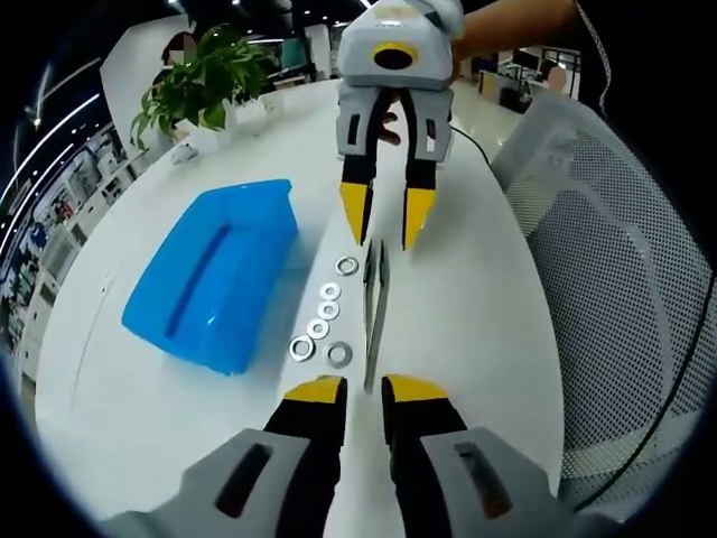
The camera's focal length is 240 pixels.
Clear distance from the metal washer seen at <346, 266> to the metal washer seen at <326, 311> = 1.0 inches
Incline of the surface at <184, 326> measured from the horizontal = 2 degrees
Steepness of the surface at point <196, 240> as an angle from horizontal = 83 degrees
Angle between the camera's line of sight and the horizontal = 51 degrees
